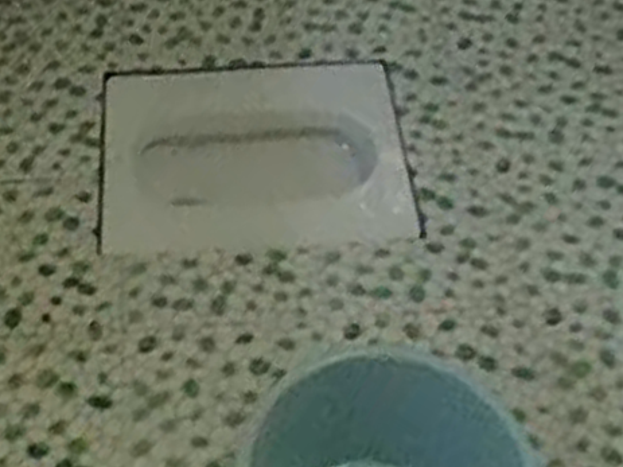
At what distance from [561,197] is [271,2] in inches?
25.78

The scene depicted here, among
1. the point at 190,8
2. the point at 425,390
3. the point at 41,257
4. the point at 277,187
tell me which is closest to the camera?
the point at 425,390

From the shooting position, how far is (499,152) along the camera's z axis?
1.847m

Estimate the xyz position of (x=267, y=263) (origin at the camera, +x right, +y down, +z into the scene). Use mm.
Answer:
(-71, 45, 1677)

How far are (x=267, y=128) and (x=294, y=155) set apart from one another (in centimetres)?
7.2

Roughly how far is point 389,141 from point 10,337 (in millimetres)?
727

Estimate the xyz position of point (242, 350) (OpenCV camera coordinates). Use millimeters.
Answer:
(-101, 170, 1574)

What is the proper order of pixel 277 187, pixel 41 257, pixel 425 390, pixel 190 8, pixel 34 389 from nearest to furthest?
pixel 425 390 < pixel 34 389 < pixel 41 257 < pixel 277 187 < pixel 190 8

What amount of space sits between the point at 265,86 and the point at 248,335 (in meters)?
0.544

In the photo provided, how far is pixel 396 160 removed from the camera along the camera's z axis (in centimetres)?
184.2

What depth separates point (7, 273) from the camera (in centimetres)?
162.7

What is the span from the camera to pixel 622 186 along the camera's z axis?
72.08 inches

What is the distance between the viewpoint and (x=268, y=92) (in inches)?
75.83

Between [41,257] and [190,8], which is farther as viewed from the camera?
[190,8]

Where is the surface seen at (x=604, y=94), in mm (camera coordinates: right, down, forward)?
(526, -251, 1947)

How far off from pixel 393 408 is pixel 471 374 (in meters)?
0.258

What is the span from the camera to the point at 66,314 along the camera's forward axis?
158.8 cm

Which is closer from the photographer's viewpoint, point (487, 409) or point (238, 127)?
point (487, 409)

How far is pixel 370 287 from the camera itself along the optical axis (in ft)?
5.426

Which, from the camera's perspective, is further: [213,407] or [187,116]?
[187,116]

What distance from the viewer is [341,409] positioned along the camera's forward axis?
53.68 inches

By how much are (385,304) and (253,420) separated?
281 millimetres

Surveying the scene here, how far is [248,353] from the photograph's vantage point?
1572 mm
